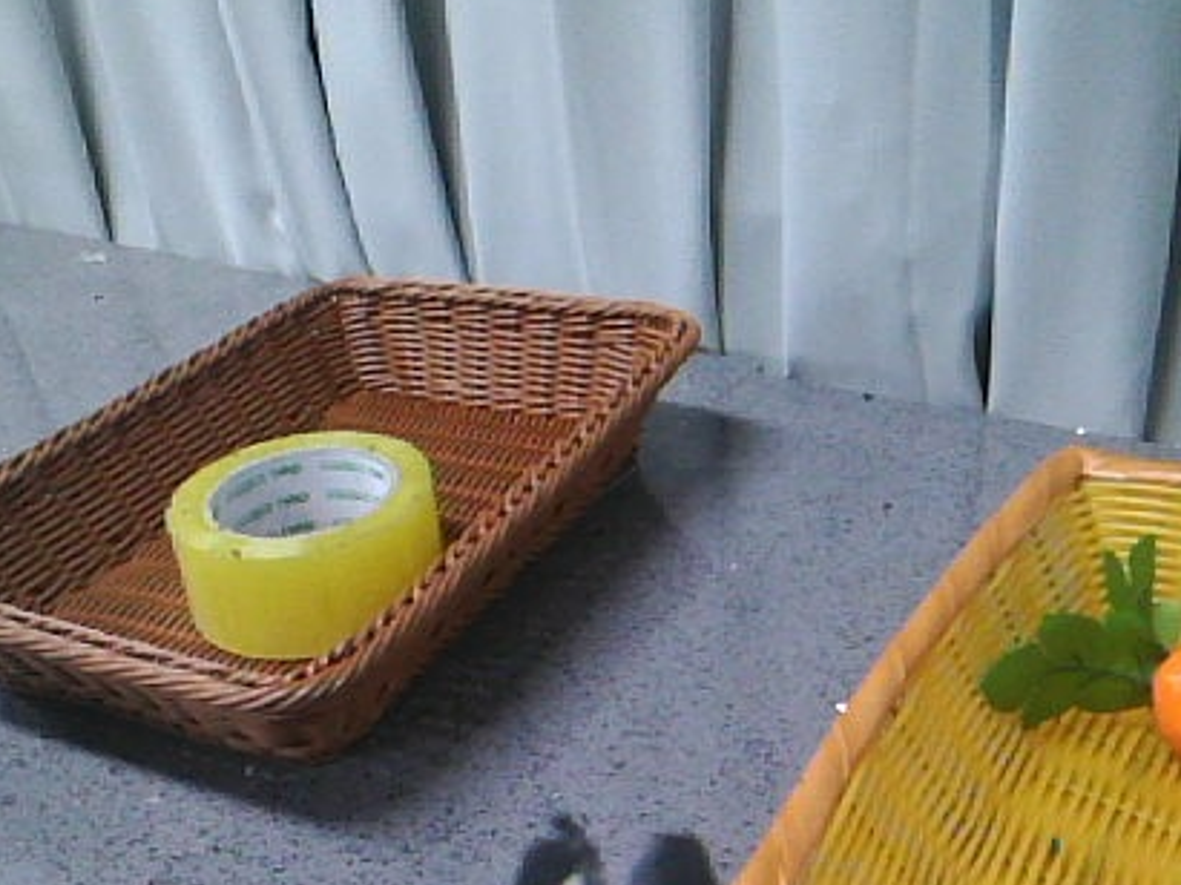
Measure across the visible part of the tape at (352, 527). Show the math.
Actual size ~ 10.6 cm
Opposite edges: (184, 578), (436, 508)
Apparent size = sqrt((436 - 184)**2 + (578 - 508)**2) = 262 px
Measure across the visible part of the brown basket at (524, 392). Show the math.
Actual size ~ 34.9 cm
Opposite edges: (22, 691), (680, 314)
Apparent size = sqrt((680 - 22)**2 + (691 - 314)**2) = 758 px
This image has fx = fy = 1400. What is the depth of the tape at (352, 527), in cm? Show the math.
Distance from the camera = focal length * actual size / apparent size = 1400 * 10.6 / 262 = 56.6 cm
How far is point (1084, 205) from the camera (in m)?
0.647
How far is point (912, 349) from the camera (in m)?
0.733
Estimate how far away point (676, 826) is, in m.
0.489
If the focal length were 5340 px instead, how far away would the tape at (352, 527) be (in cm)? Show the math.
Distance from the camera = focal length * actual size / apparent size = 5340 * 10.6 / 262 = 216.0 cm
